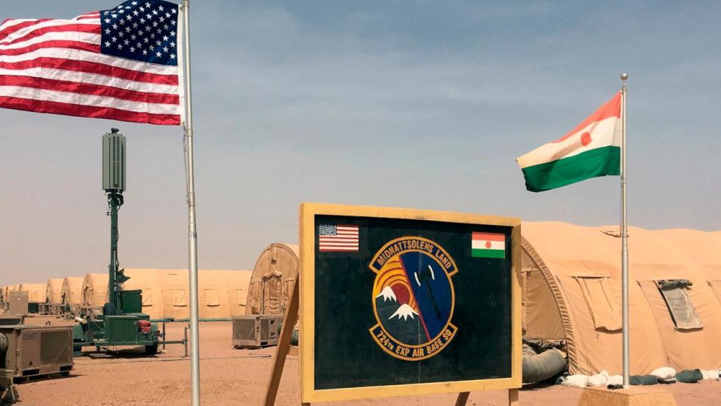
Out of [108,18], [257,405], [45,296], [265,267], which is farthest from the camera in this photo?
[45,296]

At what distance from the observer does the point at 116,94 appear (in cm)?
835

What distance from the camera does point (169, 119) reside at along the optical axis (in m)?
8.48

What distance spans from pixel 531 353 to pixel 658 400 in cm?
892

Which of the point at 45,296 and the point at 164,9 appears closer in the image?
the point at 164,9

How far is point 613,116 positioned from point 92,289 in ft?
162

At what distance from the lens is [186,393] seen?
17.4 m

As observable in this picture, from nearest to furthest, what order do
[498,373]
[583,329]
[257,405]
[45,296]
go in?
[498,373] < [257,405] < [583,329] < [45,296]

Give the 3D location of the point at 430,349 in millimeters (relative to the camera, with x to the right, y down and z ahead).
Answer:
(926, 1938, 9966)

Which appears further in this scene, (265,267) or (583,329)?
(265,267)

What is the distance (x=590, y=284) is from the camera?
2028 centimetres

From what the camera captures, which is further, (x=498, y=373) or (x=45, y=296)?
(x=45, y=296)

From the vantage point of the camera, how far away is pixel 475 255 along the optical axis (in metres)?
10.6

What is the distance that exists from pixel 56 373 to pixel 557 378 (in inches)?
509

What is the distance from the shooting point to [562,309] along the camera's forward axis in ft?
63.4

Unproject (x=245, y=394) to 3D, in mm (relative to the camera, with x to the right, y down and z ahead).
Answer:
(-2651, 4393, 17311)

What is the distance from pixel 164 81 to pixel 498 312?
5597 millimetres

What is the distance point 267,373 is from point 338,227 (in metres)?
12.5

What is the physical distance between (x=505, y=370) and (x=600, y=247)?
12.8 metres

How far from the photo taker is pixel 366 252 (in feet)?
31.5

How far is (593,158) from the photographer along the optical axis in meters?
11.5

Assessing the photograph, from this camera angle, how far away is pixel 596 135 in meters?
11.6

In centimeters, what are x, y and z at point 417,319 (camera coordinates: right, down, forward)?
(75, 154, 992)
